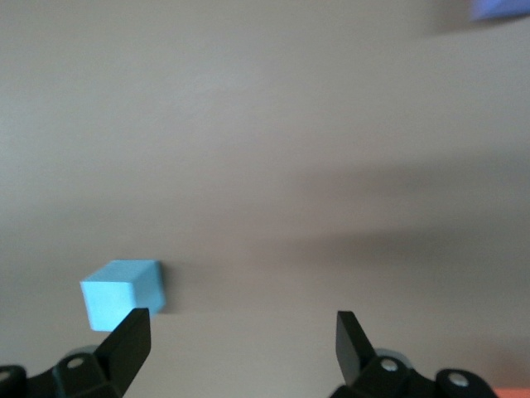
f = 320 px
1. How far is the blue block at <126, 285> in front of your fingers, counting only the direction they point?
17.2 cm
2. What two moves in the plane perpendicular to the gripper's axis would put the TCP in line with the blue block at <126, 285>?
13.7 cm to the left and 5.1 cm down
